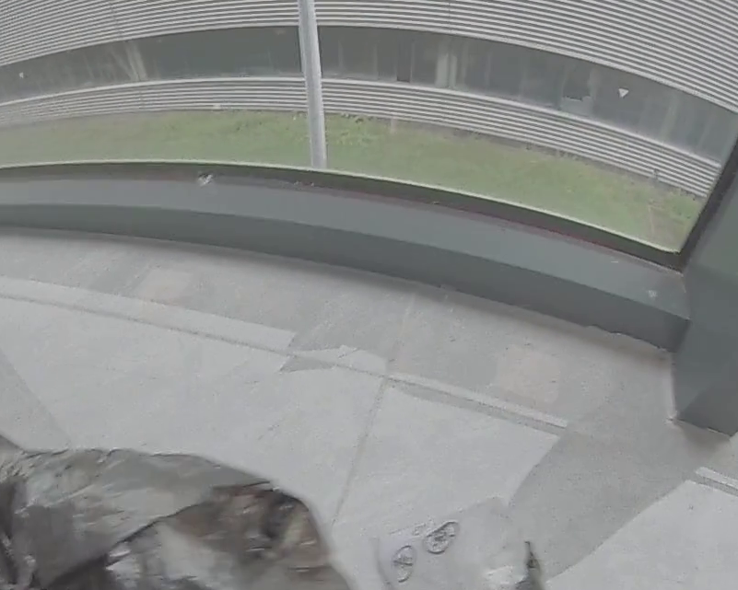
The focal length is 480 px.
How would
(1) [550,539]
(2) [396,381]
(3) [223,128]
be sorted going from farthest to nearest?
(3) [223,128]
(2) [396,381]
(1) [550,539]

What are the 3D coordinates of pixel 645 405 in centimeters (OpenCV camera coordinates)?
(24.8, 8.0, 41.3)

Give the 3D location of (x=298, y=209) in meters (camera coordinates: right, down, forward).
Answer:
(-0.069, -0.089, 0.510)

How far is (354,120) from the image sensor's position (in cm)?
49.8

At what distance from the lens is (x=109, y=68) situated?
495 mm

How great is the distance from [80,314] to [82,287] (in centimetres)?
4.6

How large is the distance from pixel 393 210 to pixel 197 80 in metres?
0.244

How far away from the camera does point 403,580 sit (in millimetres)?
262

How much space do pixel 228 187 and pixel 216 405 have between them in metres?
0.270

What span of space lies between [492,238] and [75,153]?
1.733 feet

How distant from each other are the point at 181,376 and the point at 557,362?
337mm

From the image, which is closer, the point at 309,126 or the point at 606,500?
the point at 606,500

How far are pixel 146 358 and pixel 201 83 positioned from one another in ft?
0.978

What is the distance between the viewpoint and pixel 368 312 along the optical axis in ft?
1.531

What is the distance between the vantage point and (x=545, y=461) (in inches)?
14.42

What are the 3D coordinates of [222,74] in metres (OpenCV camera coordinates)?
(-0.135, -0.234, 0.487)

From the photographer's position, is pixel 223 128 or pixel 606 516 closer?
pixel 606 516

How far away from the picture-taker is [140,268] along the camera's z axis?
0.511 meters

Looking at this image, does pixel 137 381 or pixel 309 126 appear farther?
pixel 309 126

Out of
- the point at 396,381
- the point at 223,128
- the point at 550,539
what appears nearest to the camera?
the point at 550,539

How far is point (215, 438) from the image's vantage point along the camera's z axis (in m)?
0.359

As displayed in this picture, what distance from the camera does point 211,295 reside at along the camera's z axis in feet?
1.568

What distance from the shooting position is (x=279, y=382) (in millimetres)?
403
